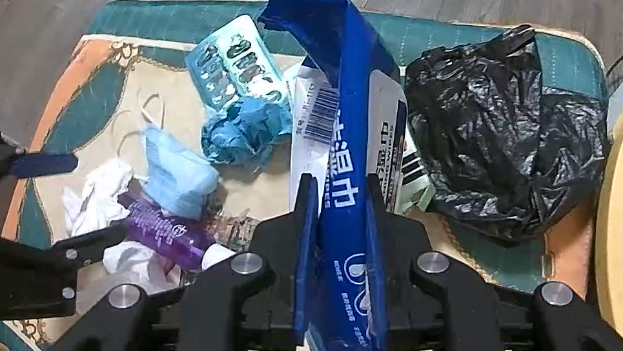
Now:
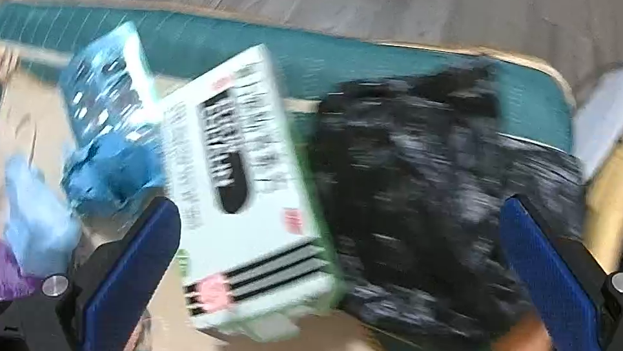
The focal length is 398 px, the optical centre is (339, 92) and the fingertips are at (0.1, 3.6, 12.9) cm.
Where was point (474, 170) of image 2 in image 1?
[527, 107]
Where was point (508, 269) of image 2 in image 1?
[552, 179]
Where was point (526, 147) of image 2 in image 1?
[563, 92]
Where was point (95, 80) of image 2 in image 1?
[222, 60]
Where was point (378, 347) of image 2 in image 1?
[457, 245]
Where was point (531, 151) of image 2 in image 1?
[566, 95]
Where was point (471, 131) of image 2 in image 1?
[523, 81]
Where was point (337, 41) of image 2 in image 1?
[419, 22]
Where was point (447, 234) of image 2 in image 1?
[508, 152]
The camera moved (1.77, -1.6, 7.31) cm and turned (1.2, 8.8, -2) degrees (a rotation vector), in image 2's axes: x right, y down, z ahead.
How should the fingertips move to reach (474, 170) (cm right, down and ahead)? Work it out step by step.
Same point in image 1: (527, 107)
Lens distortion: noticeable, but triangulation still works here
With the camera's turn undone = (527, 107) rotated by (-1.2, -8.8, 2) degrees = (456, 119)
Disparity in y = 119 − 170 = -51 px
Pixels from centre = 119 − 92 = 27 px
Depth = (focal length × move down − pixels from centre × move ahead) / disparity = (398 × (-1.6) − 27 × 7.31) / (-51) = (-636.8 − 197.37) / (-51) = -834.17 / (-51) = 16.4 cm
Right of the camera ≈ 5.9 cm
Down from the camera ≈ 3.4 cm
Offset = (right, down, depth) − fingertips = (5.9, 3.4, 16.4) − (0.1, 3.6, 12.9) = (5.8, -0.2, 3.5) cm
Is that point where the fingertips would close? no
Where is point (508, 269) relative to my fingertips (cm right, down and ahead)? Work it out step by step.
Same point in image 1: (552, 179)
Lens distortion: too large to triangulate
Estimated depth ≈ 13.9 cm
Right of the camera ≈ 6.8 cm
Down from the camera ≈ 7.2 cm
Offset = (right, down, depth) − fingertips = (6.8, 7.2, 13.9) − (0.1, 3.6, 12.9) = (6.7, 3.6, 1.0) cm
Is that point where the fingertips would close? no
